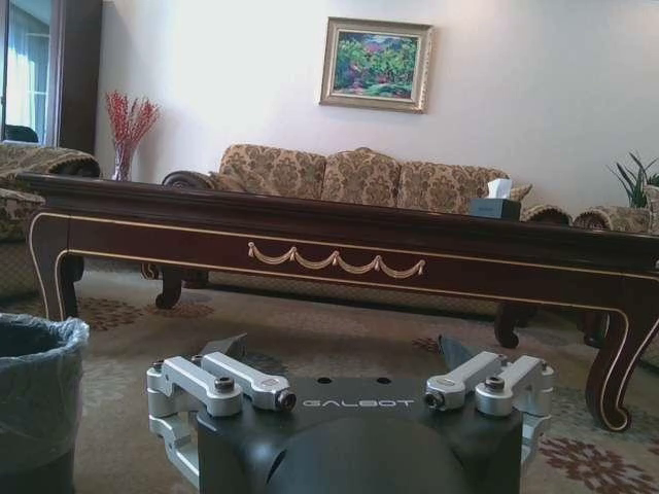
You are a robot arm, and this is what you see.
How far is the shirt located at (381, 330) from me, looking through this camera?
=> I can't spot any shirt.
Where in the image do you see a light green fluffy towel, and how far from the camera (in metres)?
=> I can't see the light green fluffy towel here.
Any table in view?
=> Yes
